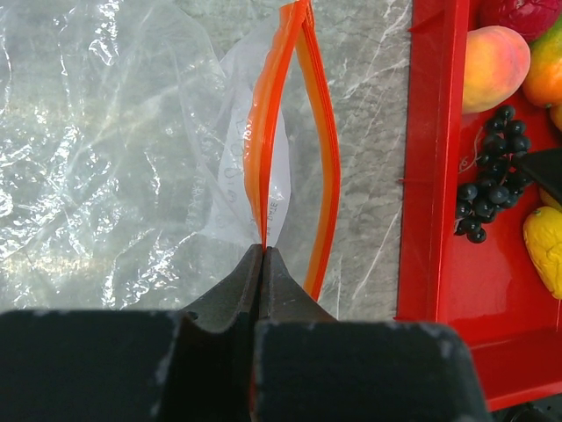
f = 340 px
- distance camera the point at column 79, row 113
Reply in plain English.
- About 0.261 m from the camera.
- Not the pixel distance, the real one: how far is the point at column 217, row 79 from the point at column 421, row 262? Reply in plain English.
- It comes to 0.248 m.
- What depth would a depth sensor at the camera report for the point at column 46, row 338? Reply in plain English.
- It's 0.032 m away.
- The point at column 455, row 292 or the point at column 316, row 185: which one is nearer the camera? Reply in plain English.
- The closer one is the point at column 316, row 185.
